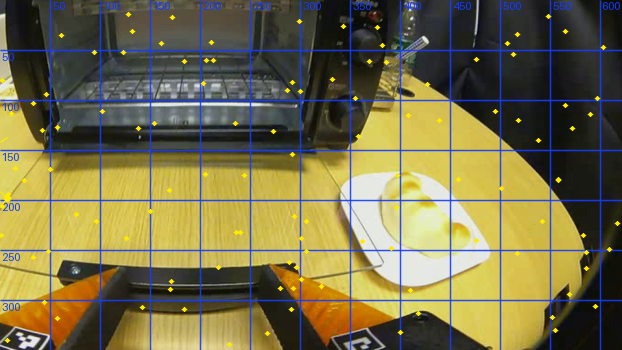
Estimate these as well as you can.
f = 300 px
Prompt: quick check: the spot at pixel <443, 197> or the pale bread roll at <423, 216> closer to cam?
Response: The pale bread roll at <423, 216> is closer to the camera.

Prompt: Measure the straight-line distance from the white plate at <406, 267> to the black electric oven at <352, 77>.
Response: About 17.6 cm, straight-line.

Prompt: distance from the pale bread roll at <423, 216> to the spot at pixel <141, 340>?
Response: They're about 21.1 cm apart.

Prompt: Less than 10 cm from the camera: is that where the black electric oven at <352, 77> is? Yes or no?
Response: No

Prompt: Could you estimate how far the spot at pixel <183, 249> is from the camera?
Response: It's 17.8 cm away.

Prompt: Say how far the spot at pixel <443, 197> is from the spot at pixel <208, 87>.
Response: 26.8 cm

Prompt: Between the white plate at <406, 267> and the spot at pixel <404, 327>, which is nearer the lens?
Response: The spot at pixel <404, 327> is nearer the lens.

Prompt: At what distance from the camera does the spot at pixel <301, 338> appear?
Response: 9.5 cm from the camera.

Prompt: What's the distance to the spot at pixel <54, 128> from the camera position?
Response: 18.6 cm from the camera.

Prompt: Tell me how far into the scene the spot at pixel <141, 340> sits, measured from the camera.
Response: Estimated at 12.0 cm.

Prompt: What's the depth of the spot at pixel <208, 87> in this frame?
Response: Depth: 27.5 cm.

